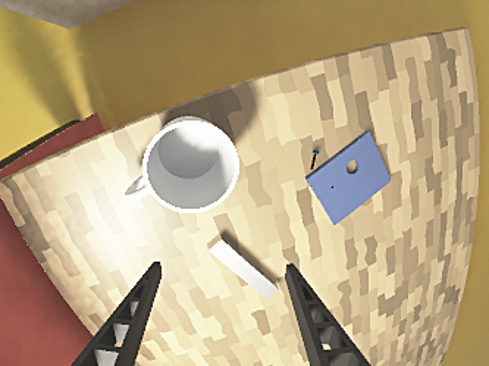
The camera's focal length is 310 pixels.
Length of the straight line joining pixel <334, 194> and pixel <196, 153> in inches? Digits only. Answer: 8.2
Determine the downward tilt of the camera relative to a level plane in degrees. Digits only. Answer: 66
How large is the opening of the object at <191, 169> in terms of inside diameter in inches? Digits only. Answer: 3.5
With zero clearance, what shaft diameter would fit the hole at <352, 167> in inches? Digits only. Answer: 0.8
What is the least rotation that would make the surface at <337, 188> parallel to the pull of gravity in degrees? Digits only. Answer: 90
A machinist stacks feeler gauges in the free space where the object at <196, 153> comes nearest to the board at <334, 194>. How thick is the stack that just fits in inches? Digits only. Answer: 4.8
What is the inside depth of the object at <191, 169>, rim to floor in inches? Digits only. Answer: 3.0
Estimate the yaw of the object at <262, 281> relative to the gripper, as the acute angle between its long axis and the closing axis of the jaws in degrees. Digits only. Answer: 48
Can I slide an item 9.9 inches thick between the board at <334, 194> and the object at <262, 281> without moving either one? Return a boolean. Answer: False
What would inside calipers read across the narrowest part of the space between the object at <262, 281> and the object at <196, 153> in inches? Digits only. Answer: 3.4
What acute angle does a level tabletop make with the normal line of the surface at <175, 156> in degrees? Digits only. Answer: 90
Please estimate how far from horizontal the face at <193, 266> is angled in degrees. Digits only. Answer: 0
